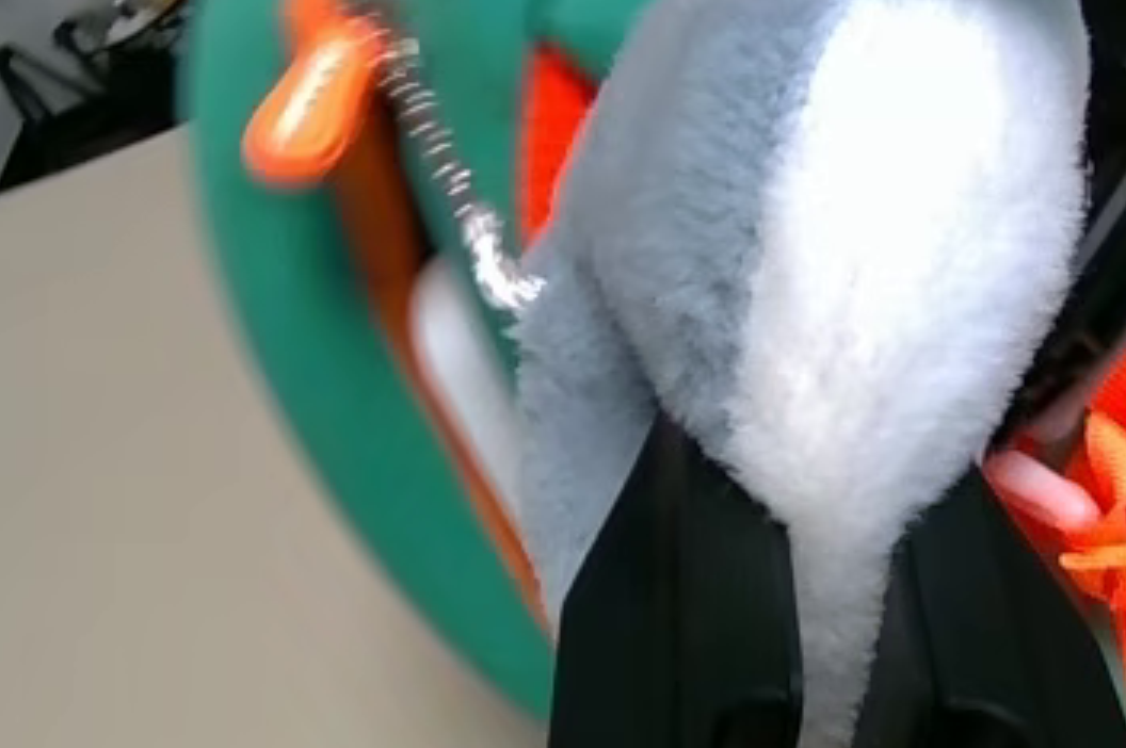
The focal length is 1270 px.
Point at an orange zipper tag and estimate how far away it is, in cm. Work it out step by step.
Pixel: (302, 129)
Endpoints: (269, 180), (371, 25)
Apparent span = sqrt((371 - 269)**2 + (180 - 25)**2) = 186 px
Actual span ~ 2.9 cm
Distance = focal length * actual span / apparent span = 1270 * 2.9 / 186 = 19.8 cm
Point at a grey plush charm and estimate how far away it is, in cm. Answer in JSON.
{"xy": [807, 250], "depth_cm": 10.1}
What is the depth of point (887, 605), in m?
0.098
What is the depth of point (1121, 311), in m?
0.234
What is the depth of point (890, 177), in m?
0.100
